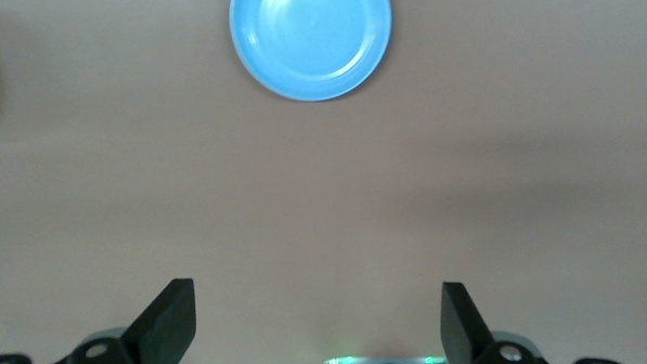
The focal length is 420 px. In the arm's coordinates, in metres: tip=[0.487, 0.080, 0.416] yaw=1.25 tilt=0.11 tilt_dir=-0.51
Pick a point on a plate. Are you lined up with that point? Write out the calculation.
Plate: pixel (309, 10)
Going straight down, the gripper lands at: (344, 112)
Offset right in the image ≈ -0.043 m
Offset up in the image ≈ 0.134 m
Image right, in the arm's axes = (cos(yaw), sin(yaw)) = (cos(1.25), sin(1.25)) = (0.315, 0.949)
Image up, in the arm's axes = (-sin(yaw), cos(yaw)) = (-0.949, 0.315)
Move = offset right × image right + offset up × image up = -0.043 × (0.315, 0.949) + 0.134 × (-0.949, 0.315) = (-0.141, 0.001) m
Target = tip + move = (0.487, 0.080) + (-0.141, 0.001) = (0.346, 0.081) m
Distance to move = √((-0.141)² + 0.001²) = 0.141 m
Lined up (within 0.02 m)? 0.141 ≥ 0.02, so no
